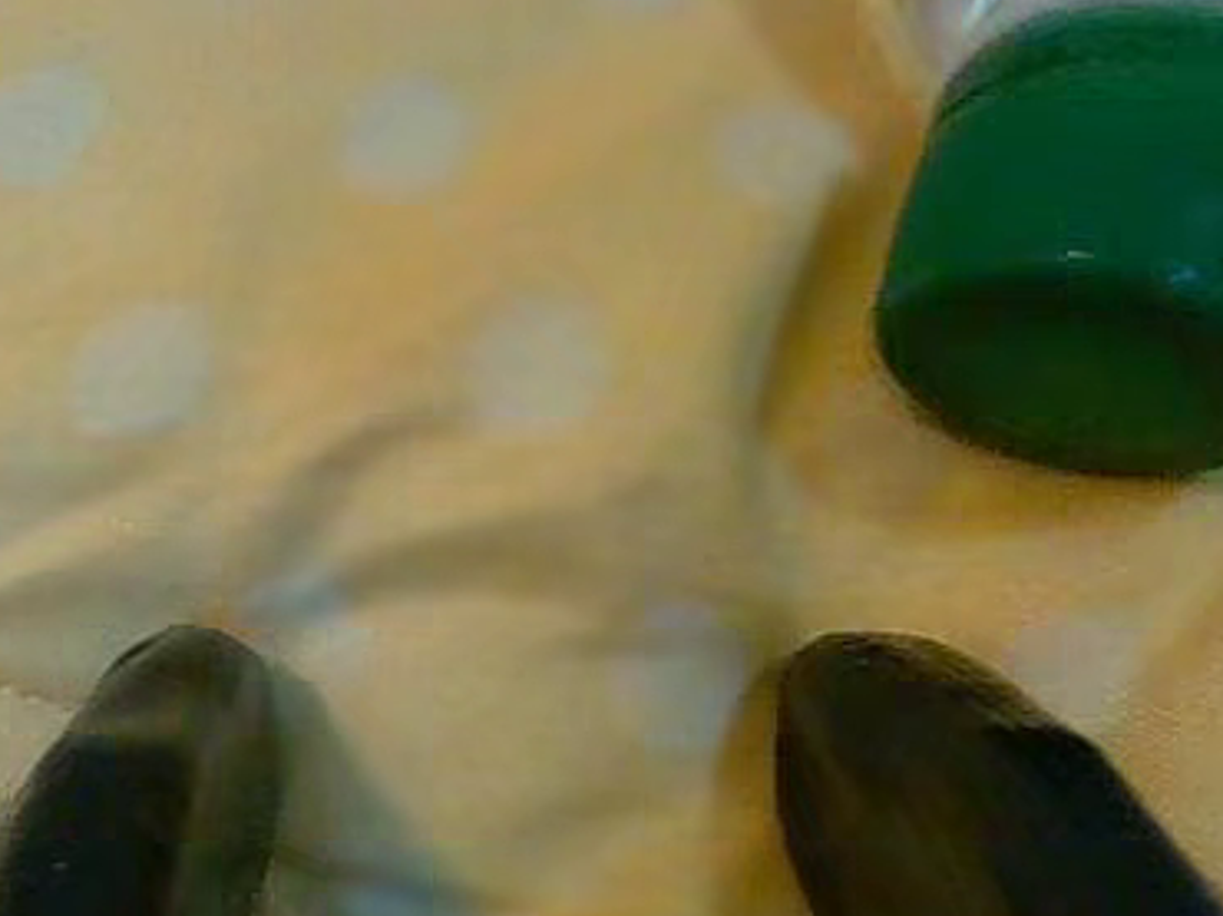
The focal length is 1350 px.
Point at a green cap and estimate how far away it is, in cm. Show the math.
Location: (1118, 292)
Opposite edges: (1069, 469), (1199, 1)
Span in the image = √((1199 - 1069)² + (469 - 1)²) = 486 px
True span ≈ 3.3 cm
Distance = focal length × true span / span in the image = 1350 × 3.3 / 486 = 9.2 cm
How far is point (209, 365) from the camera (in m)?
0.111
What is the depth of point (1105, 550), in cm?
10.4
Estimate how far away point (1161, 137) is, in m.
0.086
